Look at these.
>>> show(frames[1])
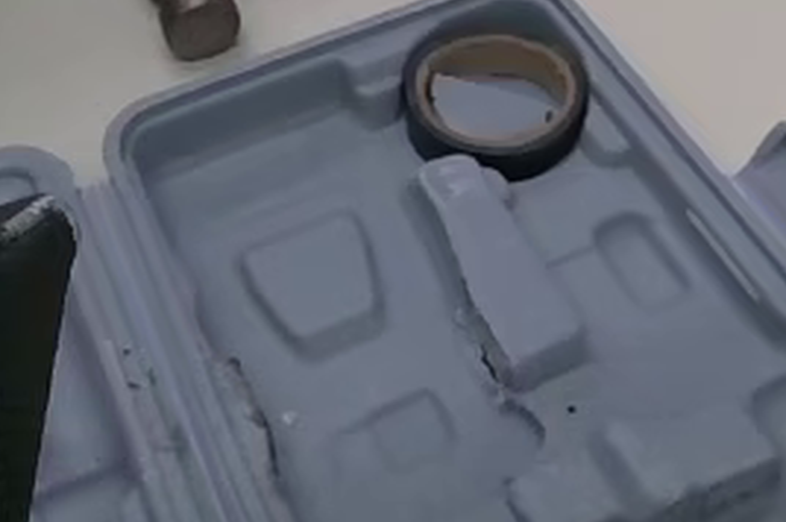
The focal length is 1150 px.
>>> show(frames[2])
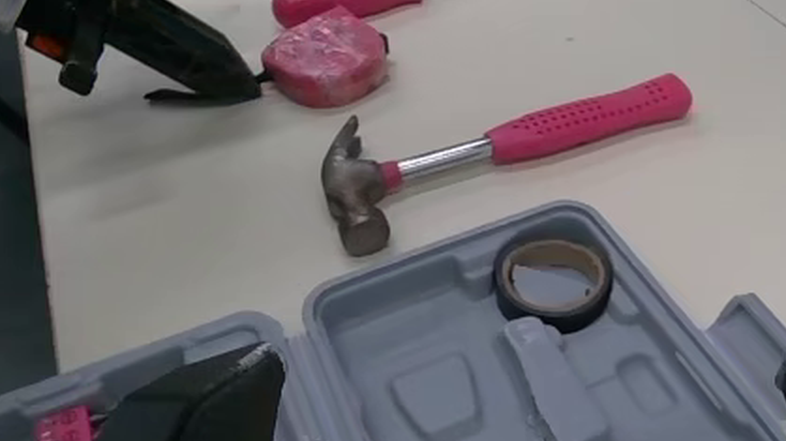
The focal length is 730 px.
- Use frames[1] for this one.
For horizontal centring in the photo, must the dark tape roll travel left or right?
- Left
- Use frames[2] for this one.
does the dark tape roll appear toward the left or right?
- Right
